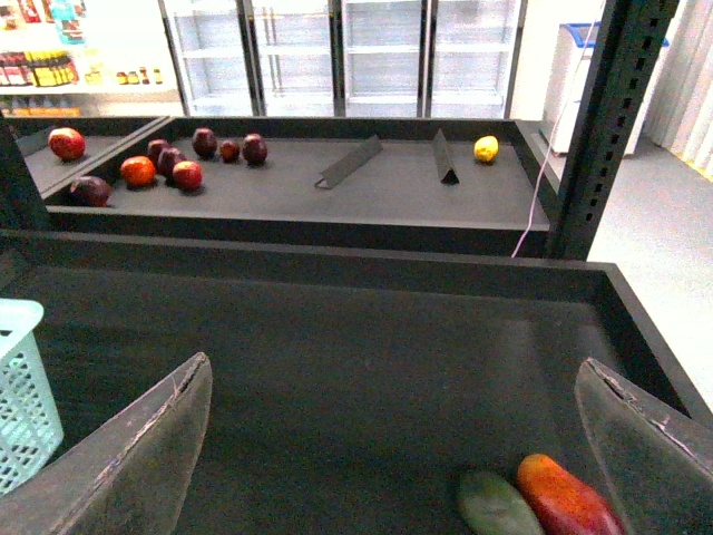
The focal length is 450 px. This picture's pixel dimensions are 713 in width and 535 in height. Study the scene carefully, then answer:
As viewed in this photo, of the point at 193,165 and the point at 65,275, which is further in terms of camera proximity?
the point at 193,165

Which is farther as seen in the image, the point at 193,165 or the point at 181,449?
the point at 193,165

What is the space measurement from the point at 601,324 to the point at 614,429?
0.716 meters

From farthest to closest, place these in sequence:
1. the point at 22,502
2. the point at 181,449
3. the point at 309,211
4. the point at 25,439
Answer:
the point at 309,211
the point at 25,439
the point at 181,449
the point at 22,502

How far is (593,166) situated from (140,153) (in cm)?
125.5

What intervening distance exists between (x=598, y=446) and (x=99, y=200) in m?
1.235

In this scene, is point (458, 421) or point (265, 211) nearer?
point (458, 421)

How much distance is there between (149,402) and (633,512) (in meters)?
0.092

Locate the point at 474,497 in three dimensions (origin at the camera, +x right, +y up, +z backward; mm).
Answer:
(118, -225, -442)

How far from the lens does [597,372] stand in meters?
0.092

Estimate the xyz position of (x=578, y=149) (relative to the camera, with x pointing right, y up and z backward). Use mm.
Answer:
(346, 192, -687)

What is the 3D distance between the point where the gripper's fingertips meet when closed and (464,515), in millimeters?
418

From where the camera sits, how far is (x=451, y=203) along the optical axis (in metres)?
1.080

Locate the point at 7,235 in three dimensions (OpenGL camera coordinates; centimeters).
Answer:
(-68.2, 7.3, -85.7)

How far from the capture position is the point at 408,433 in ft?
1.814

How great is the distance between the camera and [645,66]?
1.908 ft

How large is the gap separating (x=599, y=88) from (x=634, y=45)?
6.7 centimetres

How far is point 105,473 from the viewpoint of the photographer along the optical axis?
6.4 centimetres

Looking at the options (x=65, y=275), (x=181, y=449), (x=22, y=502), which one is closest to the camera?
(x=22, y=502)

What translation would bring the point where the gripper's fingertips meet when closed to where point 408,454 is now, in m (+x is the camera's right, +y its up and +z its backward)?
(0.054, -0.194, -0.426)

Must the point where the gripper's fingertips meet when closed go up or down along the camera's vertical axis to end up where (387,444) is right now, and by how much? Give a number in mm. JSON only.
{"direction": "down", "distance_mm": 186}

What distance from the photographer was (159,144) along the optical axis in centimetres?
130.5

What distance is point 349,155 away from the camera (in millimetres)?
1321

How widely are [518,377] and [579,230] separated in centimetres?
28.5

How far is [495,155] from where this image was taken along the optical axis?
1.330 metres

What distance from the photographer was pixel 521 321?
72.8 centimetres

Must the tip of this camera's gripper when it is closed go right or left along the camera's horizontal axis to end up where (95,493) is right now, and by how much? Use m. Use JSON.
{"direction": "left", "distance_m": 0.044}
